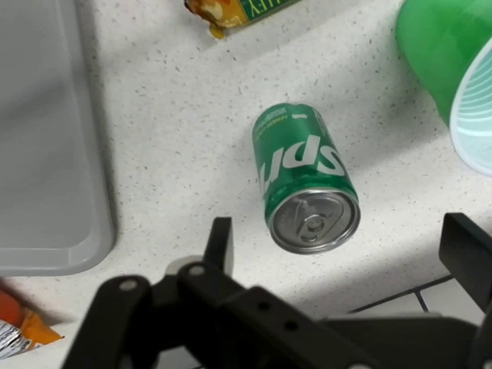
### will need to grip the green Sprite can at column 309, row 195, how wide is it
approx. 5.2 cm

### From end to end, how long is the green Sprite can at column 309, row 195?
approx. 10.5 cm

